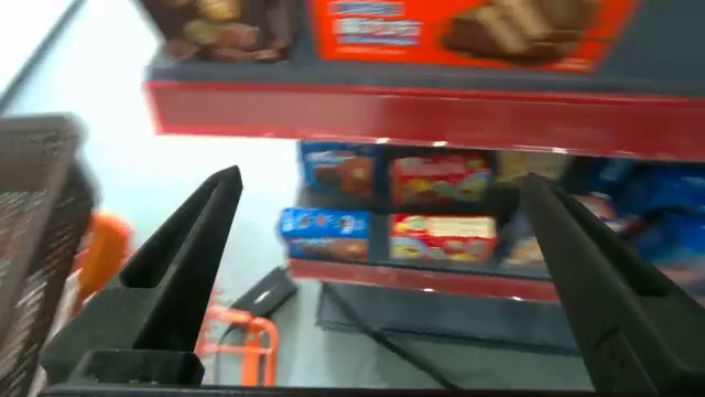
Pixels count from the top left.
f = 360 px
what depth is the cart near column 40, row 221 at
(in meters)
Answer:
About 0.316 meters from the camera.
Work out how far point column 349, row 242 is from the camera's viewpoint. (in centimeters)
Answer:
55.3 centimeters, roughly.
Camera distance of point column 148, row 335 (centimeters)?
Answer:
Estimated at 7.1 centimeters.
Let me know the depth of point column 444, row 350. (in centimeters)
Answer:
Depth: 93.1 centimeters.
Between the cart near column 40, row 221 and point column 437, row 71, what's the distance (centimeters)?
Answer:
It comes to 36.0 centimeters.
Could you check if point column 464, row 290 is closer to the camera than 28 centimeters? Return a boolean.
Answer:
false
